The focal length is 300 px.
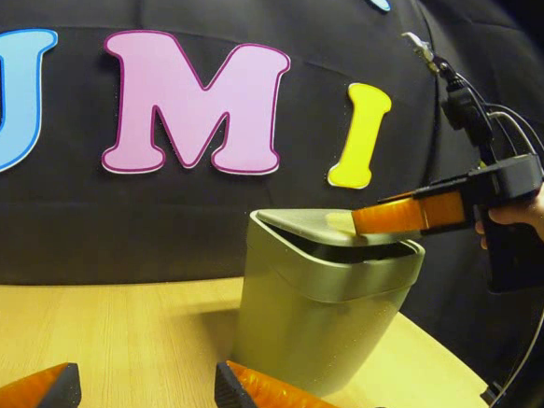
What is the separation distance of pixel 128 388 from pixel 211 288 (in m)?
0.369

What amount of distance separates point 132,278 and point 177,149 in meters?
0.343

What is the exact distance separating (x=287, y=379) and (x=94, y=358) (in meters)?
0.323

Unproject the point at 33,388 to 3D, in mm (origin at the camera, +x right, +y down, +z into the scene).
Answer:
(-90, 89, 71)

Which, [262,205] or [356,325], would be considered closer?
[356,325]

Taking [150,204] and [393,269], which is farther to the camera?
[150,204]

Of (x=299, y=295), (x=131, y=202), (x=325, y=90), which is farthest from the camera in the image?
(x=325, y=90)

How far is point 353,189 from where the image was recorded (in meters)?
0.774

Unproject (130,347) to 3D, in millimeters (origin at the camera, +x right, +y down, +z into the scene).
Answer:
(-228, 289, 422)

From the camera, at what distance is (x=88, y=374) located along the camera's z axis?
32.9 cm

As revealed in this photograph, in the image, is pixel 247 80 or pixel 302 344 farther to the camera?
pixel 247 80

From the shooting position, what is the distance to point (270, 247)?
357mm

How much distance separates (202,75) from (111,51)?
16.4 centimetres

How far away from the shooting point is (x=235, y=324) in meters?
0.561

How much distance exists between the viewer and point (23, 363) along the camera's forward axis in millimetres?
293

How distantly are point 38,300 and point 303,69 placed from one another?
83.1 cm

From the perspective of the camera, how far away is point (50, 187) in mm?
416

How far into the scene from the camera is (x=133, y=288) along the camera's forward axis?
2.030ft

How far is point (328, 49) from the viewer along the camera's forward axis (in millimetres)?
611

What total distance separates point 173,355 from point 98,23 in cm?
66.4

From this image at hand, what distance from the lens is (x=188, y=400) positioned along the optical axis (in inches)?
13.40

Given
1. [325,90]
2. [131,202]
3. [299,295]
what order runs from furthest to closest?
[325,90], [131,202], [299,295]

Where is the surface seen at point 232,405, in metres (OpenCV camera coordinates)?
(-0.007, 0.099, 0.104)
